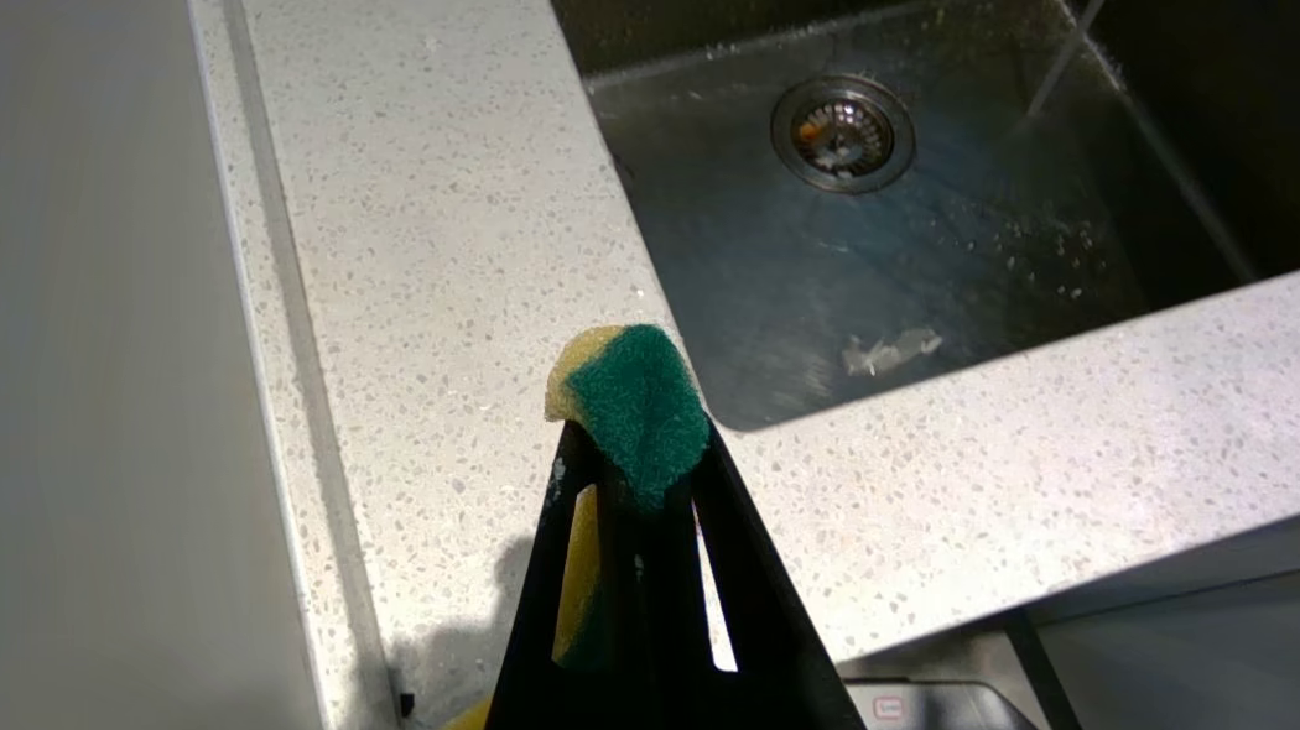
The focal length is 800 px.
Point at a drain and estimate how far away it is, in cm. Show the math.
Location: (842, 121)
Opposite edges: (771, 134), (913, 134)
Span in the image = 913 − 771 = 142 px
Actual span ≈ 12.1 cm
Distance from the camera = focal length × actual span ÷ span in the image = 800 × 12.1 ÷ 142 = 68.2 cm
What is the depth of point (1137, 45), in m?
0.649
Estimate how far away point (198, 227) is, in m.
0.292
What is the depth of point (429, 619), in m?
0.328
